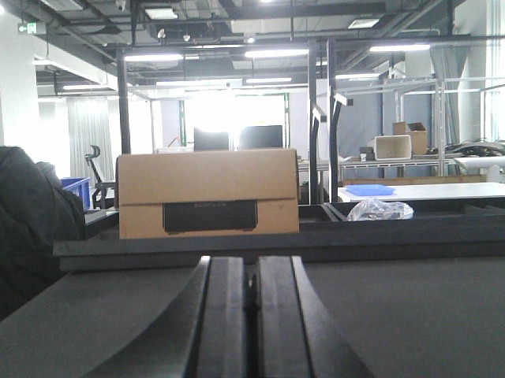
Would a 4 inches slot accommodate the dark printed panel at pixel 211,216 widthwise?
Yes.

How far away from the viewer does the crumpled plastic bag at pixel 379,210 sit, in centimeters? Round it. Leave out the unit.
171

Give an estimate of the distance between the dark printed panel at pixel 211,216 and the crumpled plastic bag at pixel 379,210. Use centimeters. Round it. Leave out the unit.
99

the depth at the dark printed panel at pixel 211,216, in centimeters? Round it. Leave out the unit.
100

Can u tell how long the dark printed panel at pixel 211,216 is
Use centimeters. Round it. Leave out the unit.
24

